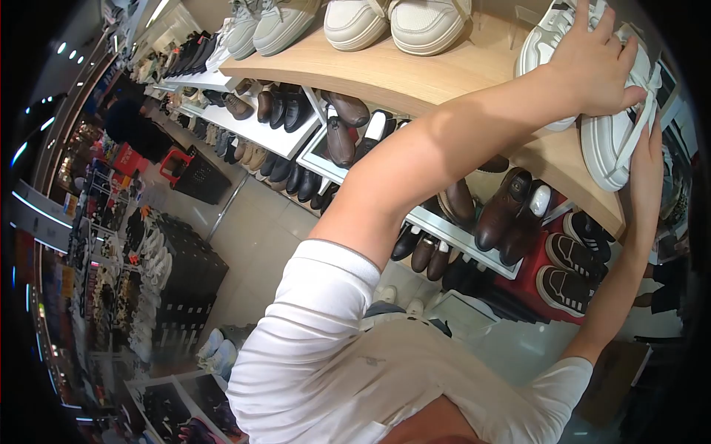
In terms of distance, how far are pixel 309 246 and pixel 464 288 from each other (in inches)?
41.31

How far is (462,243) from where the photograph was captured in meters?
0.613

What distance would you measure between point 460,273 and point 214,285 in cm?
178.2

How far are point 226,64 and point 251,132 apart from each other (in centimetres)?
59.8

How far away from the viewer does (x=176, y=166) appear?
1.533 meters

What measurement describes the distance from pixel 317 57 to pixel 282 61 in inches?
2.81

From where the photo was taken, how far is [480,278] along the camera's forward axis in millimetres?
985

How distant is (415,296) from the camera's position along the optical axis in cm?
132.5

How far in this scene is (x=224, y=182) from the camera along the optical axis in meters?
1.694

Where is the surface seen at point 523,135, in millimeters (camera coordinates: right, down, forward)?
(145, -73, 150)

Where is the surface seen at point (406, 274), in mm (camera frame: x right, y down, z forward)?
(310, 350, 1412)

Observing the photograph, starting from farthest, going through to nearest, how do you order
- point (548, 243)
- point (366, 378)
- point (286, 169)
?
point (286, 169)
point (548, 243)
point (366, 378)

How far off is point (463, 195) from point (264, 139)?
819 millimetres

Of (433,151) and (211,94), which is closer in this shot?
(433,151)

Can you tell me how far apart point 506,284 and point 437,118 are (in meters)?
0.657

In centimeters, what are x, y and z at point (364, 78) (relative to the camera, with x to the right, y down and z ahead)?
(0.8, -17.6, 24.7)

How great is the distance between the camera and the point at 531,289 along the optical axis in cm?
49.7

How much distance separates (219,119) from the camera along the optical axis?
3.330 ft

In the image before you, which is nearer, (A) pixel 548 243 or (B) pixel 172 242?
(A) pixel 548 243

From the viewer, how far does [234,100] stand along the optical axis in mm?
930

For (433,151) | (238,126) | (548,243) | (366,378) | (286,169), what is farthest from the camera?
(286,169)

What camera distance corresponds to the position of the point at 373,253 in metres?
0.188

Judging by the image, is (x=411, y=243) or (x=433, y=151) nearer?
(x=433, y=151)
